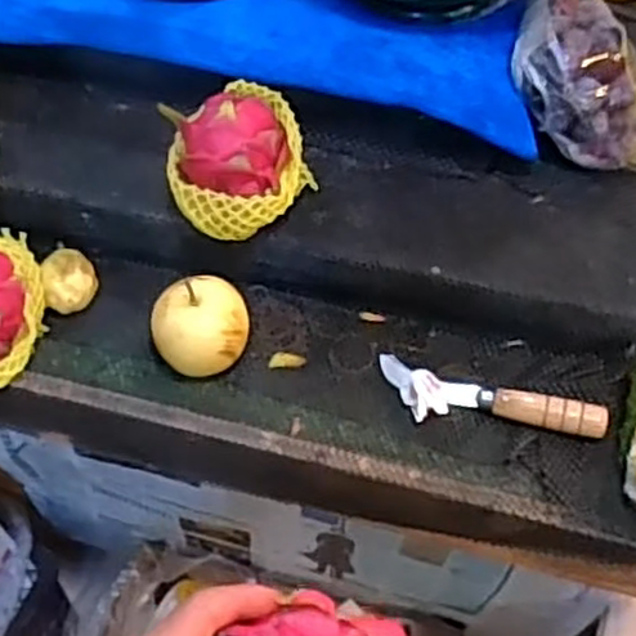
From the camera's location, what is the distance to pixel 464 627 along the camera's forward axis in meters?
1.233

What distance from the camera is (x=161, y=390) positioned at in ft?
2.363

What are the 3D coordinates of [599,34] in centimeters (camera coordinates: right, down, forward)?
(22.8, -23.1, 73.7)

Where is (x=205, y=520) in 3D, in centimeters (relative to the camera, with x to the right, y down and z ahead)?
(-15.3, 27.4, 117.8)

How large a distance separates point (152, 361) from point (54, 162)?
20.1cm

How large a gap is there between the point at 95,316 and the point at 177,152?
163 mm

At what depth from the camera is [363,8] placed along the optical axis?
2.497ft

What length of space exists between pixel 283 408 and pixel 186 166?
0.211 m

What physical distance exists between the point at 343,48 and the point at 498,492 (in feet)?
1.247

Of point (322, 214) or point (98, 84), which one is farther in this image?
point (98, 84)

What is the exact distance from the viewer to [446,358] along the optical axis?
748 mm

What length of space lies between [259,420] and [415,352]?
0.475ft

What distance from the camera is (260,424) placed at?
2.331ft

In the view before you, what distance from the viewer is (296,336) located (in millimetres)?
751

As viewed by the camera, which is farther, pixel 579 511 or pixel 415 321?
pixel 415 321

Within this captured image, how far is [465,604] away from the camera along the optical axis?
44.31 inches

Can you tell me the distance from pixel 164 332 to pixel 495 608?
69.5cm

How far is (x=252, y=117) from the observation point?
0.688 meters

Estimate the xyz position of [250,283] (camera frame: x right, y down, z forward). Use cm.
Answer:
(-6.0, -3.0, 76.4)

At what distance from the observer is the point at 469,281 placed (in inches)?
28.20
